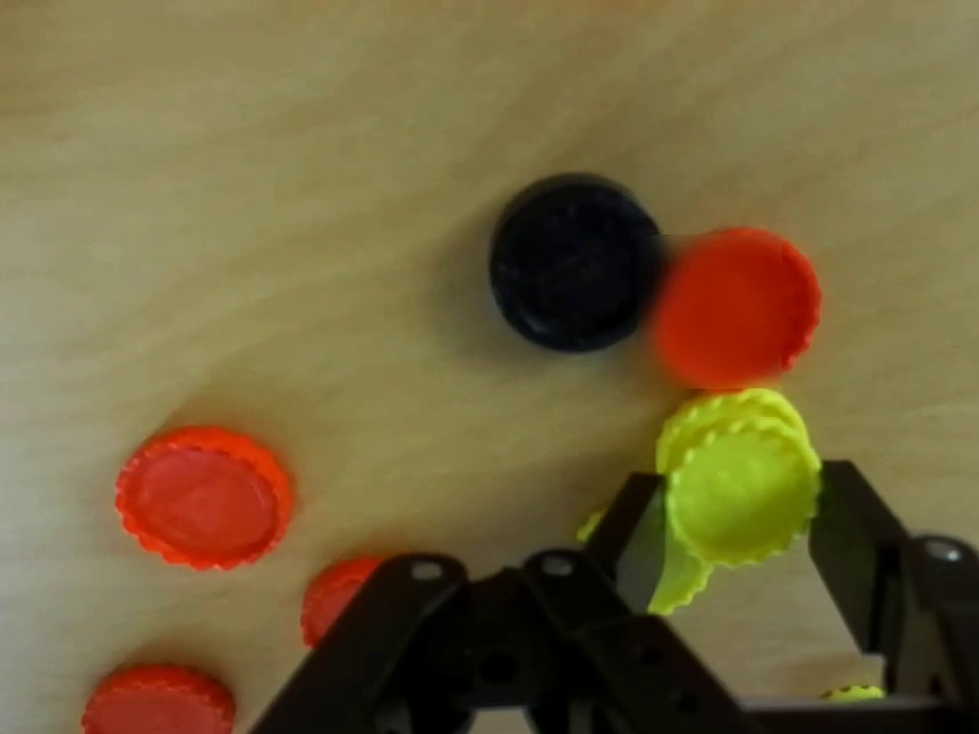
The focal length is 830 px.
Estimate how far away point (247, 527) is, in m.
0.171
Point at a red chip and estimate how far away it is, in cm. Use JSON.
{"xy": [740, 312], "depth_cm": 16.0}
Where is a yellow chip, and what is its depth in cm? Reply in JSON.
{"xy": [747, 496], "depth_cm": 16.6}
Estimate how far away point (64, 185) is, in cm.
13.6
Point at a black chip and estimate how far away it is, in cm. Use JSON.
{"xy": [575, 263], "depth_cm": 14.8}
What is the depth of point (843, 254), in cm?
16.1
